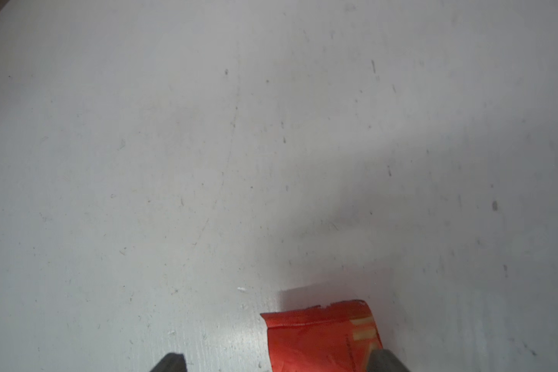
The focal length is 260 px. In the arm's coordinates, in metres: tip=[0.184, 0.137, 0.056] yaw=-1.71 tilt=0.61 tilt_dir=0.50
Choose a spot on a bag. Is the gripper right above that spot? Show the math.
Bag: pixel (320, 364)
Where the gripper would land: (284, 324)
Error right in the picture: about 0.018 m
Error up in the picture: about -0.013 m
Picture right, in the arm's axes = (cos(yaw), sin(yaw)) = (cos(-1.71), sin(-1.71)) = (-0.139, -0.990)
Picture up, in the arm's axes = (-sin(yaw), cos(yaw)) = (0.990, -0.139)
Move = error right * picture right + error up * picture up = 0.018 * (-0.139, -0.990) + (-0.013) * (0.990, -0.139) = (-0.015, -0.016) m
New position = tip + move = (0.184, 0.137) + (-0.015, -0.016) = (0.169, 0.121) m
Length of the move = sqrt((-0.015)^2 + (-0.016)^2) = 0.022 m
Lined up (within 0.02 m)? 0.022 >= 0.02, so no
